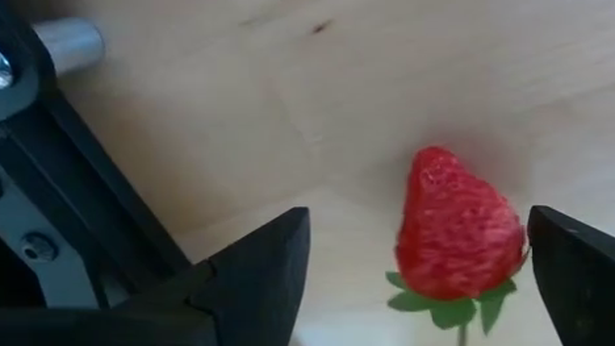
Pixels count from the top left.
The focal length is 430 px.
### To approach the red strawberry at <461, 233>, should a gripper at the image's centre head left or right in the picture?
Right.

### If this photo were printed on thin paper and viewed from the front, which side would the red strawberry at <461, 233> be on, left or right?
Right.

